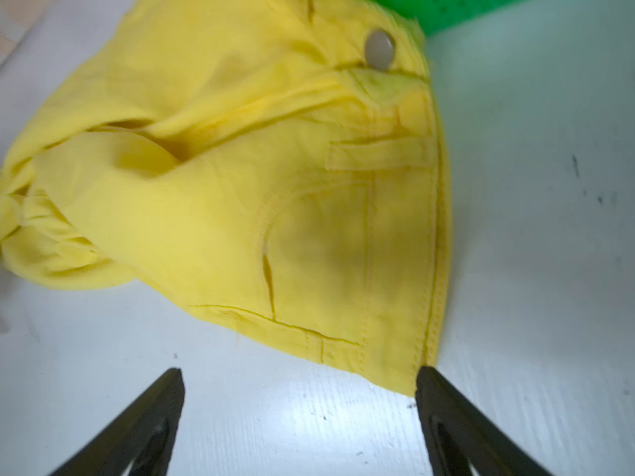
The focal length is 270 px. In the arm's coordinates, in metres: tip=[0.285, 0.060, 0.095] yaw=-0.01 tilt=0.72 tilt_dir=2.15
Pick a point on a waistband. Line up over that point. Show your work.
Waistband: pixel (438, 230)
Spot straight below the gripper: (347, 337)
Error right in the image ≈ 0.050 m
Error up in the image ≈ 0.056 m
Image right, in the arm's axes = (cos(yaw), sin(yaw)) = (cos(-0.01), sin(-0.01)) = (1.000, -0.010)
Image up, in the arm's axes = (-sin(yaw), cos(yaw)) = (0.010, 1.000)
Move = error right × image right + error up × image up = 0.050 × (1.000, -0.010) + 0.056 × (0.010, 1.000) = (0.051, 0.056) m
Goal = tip + move = (0.285, 0.060) + (0.051, 0.056) = (0.336, 0.116) m
Length of the move = √(0.051² + 0.056²) = 0.076 m
Lined up before moving (within 0.02 m)? 0.076 ≥ 0.02, so no
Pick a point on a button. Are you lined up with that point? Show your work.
Button: pixel (379, 46)
Spot straight below the gripper: (347, 337)
Error right in the image ≈ 0.026 m
Error up in the image ≈ 0.150 m
Image right, in the arm's axes = (cos(yaw), sin(yaw)) = (cos(-0.01), sin(-0.01)) = (1.000, -0.010)
Image up, in the arm's axes = (-sin(yaw), cos(yaw)) = (0.010, 1.000)
Move = error right × image right + error up × image up = 0.026 × (1.000, -0.010) + 0.150 × (0.010, 1.000) = (0.028, 0.150) m
Goal = tip + move = (0.285, 0.060) + (0.028, 0.150) = (0.313, 0.210) m
Length of the move = √(0.028² + 0.150²) = 0.153 m
Lined up (within 0.02 m)? 0.153 ≥ 0.02, so no
